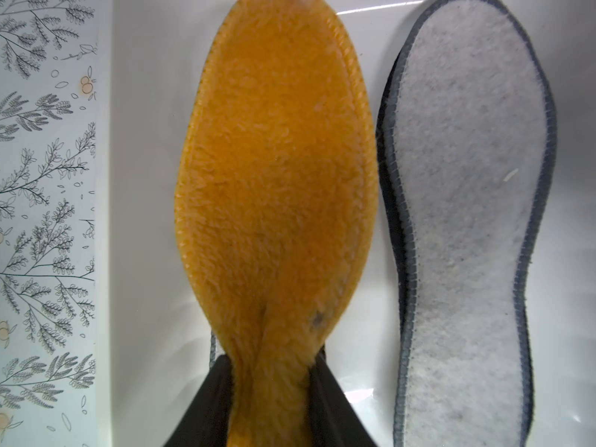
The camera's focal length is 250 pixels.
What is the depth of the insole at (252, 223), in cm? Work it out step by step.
Real span ≈ 7.1 cm
Edge pixels: (175, 223), (374, 223)
Span in the image = 374 − 175 = 199 px
Depth = focal length × real span / span in the image = 250 × 7.1 / 199 = 8.9 cm
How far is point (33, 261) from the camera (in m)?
0.194
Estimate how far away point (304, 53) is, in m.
0.094
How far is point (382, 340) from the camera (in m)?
0.150
